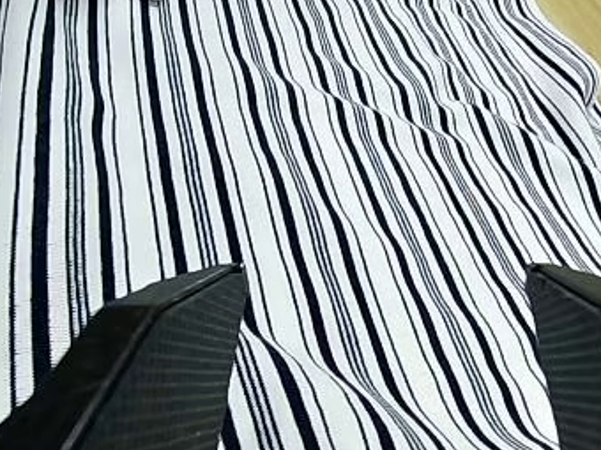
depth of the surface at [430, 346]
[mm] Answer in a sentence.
I'd say 163 millimeters.
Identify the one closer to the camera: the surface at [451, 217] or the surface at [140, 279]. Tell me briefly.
The surface at [140, 279], I think.
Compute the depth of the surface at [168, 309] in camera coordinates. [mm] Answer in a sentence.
It's about 79 millimeters away.
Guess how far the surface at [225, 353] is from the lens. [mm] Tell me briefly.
Roughly 99 millimeters from the viewpoint.
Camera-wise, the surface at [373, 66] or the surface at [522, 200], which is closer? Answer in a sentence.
It looks like the surface at [522, 200] is nearer.
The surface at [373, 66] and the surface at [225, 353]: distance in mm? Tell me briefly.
204 millimeters
